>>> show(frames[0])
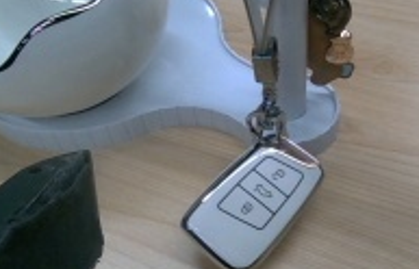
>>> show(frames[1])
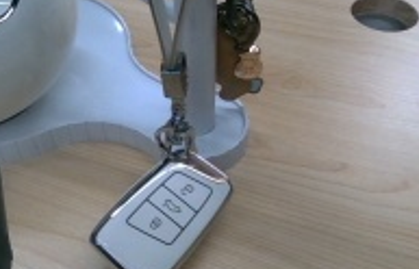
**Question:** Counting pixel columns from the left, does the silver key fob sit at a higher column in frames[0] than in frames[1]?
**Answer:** yes

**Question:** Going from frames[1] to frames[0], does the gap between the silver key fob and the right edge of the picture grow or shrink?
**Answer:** shrink

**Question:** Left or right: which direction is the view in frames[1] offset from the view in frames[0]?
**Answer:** right

